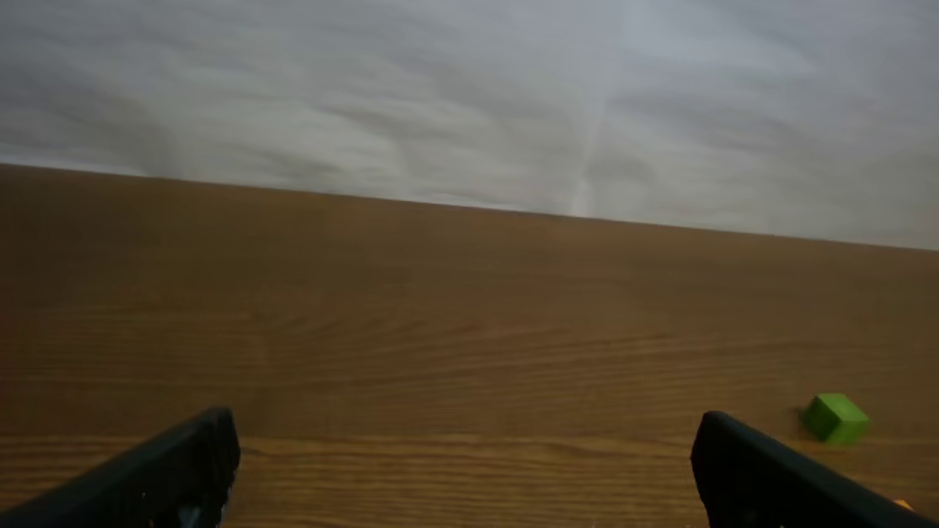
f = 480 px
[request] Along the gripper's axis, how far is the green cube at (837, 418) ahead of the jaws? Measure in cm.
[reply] 20.2 cm.
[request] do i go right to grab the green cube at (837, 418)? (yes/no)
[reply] Yes.
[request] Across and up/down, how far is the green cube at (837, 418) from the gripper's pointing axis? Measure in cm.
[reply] Right 27.6 cm / down 18.5 cm.
